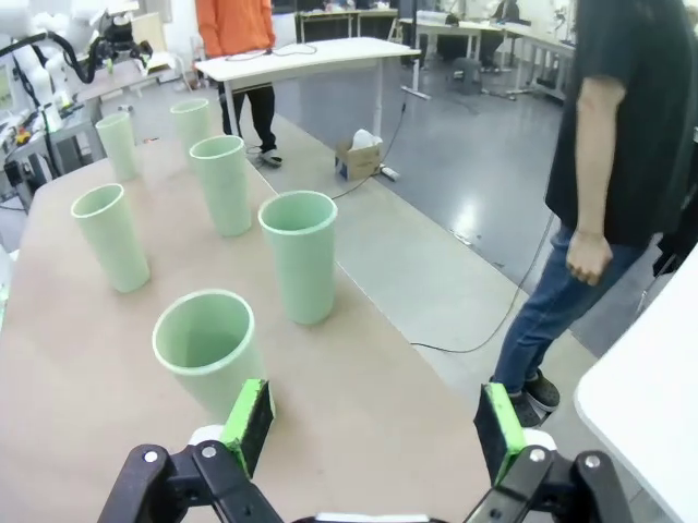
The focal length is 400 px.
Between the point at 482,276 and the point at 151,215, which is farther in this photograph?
the point at 482,276

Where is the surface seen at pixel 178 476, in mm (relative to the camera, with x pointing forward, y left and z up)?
(86, 44, -52)

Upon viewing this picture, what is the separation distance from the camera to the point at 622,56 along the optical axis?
0.495 meters

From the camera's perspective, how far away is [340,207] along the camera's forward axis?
244.2 centimetres

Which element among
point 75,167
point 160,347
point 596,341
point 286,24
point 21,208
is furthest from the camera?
point 286,24

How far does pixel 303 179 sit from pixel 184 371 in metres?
2.579

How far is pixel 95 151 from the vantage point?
1999mm

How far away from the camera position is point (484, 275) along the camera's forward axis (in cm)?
197.4

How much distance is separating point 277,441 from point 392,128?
351.3 centimetres

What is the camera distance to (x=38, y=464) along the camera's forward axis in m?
0.345

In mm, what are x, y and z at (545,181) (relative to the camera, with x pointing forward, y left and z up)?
(2759, -1550, 748)

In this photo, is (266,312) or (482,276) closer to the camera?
(266,312)

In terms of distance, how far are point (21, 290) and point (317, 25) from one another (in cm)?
624.1

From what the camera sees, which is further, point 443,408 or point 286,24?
point 286,24

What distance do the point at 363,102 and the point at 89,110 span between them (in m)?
2.866

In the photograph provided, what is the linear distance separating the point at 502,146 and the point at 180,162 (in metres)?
3.057

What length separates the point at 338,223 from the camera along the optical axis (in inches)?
90.99

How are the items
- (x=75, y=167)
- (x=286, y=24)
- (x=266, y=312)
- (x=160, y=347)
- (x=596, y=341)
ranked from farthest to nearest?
1. (x=286, y=24)
2. (x=75, y=167)
3. (x=596, y=341)
4. (x=266, y=312)
5. (x=160, y=347)

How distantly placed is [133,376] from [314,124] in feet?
11.454

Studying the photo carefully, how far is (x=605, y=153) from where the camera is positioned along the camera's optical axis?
615 mm

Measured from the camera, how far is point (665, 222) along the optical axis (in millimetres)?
686

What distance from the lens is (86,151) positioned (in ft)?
8.505

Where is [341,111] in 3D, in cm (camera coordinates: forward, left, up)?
(382.9, 7.4, 171.4)
